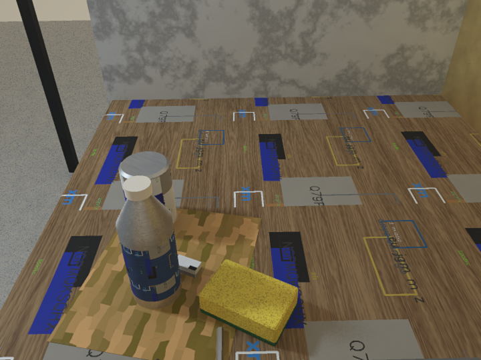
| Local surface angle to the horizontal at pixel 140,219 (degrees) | 61 |
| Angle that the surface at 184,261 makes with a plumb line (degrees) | 90 |
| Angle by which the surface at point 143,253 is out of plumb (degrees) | 0 |
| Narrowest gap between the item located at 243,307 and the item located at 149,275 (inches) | 1.5 |
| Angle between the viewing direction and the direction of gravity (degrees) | 54 |
